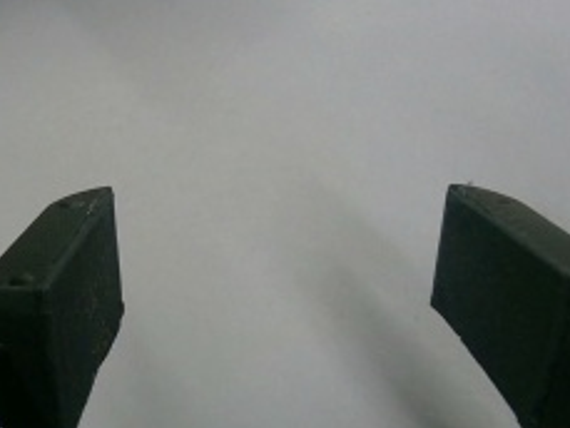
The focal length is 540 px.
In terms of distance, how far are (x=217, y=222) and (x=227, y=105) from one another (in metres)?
0.05

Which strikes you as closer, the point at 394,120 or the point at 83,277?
the point at 83,277

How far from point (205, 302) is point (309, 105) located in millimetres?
79

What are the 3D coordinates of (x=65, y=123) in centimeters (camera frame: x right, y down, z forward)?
(-9.3, -3.8, 22.3)

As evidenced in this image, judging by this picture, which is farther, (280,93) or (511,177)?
(280,93)

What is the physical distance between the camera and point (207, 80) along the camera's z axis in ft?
0.70

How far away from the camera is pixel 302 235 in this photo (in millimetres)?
168

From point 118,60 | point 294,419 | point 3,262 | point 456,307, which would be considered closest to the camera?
point 3,262

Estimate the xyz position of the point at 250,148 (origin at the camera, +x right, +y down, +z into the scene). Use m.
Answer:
(-0.013, -0.023, 0.191)

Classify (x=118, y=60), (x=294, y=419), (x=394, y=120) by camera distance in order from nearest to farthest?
(x=294, y=419) → (x=394, y=120) → (x=118, y=60)

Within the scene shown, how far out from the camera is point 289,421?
0.460 ft

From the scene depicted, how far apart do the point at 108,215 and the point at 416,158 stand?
10.6 cm

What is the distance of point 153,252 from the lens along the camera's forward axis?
0.18 metres

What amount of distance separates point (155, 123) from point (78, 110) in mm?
41

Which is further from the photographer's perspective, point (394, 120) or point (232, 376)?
point (394, 120)

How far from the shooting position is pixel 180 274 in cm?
17.1

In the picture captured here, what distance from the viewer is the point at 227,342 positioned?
156 mm

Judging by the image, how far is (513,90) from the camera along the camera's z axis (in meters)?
0.18

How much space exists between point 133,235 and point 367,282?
0.08 meters

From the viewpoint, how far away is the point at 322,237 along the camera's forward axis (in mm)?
166

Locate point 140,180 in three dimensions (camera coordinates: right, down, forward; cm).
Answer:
(-5.3, -1.2, 19.6)

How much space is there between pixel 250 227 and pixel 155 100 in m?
0.08

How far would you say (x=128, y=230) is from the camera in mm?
186
